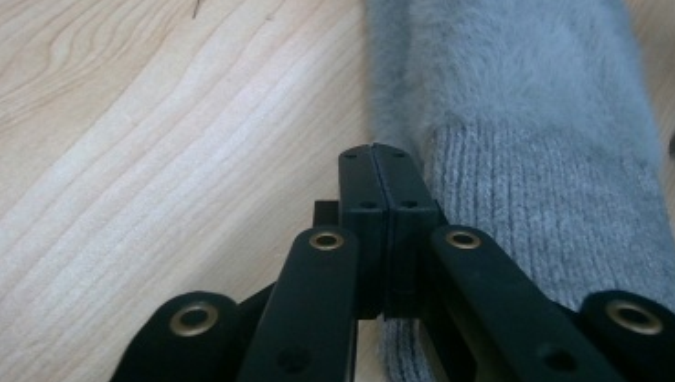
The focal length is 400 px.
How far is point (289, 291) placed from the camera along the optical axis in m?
0.064

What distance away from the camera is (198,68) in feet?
0.571

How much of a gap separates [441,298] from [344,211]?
2.6 centimetres

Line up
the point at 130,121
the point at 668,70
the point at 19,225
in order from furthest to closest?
the point at 668,70 > the point at 130,121 > the point at 19,225

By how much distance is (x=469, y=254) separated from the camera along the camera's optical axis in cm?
7.2

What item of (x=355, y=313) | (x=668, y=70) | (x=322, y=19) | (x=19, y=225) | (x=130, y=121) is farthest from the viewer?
(x=668, y=70)

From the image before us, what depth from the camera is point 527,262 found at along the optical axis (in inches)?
3.98

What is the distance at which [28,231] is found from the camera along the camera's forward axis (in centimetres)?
14.0

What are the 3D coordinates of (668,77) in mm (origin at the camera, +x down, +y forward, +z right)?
(-66, 224, 192)

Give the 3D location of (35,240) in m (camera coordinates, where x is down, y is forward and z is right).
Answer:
(0.017, 0.139, -0.106)

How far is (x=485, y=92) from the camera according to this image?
139 millimetres

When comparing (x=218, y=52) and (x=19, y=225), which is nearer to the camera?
(x=19, y=225)

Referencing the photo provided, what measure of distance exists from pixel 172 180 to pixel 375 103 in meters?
0.092

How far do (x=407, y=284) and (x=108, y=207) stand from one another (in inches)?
4.65

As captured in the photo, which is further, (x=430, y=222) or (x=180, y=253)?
(x=180, y=253)

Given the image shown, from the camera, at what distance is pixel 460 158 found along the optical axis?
118 mm

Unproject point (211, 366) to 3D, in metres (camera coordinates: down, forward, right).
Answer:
(0.023, 0.053, -0.017)

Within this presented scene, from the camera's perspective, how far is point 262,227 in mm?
154

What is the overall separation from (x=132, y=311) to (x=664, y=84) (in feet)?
0.950

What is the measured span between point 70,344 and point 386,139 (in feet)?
0.449

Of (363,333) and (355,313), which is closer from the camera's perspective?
(355,313)

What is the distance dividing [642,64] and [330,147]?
195mm

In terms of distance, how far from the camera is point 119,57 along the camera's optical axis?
17.0 centimetres
